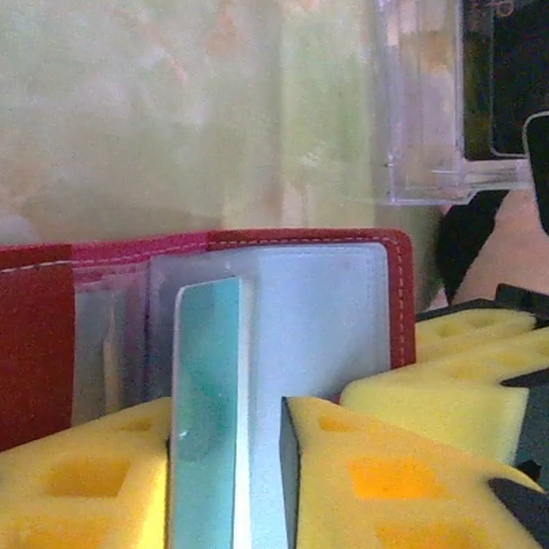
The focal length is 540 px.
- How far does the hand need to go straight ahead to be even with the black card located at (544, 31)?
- Roughly 15.5 cm.
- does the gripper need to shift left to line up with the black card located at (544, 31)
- No
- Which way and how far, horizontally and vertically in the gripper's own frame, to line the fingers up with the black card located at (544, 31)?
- Right by 12.2 cm, up by 3.6 cm.
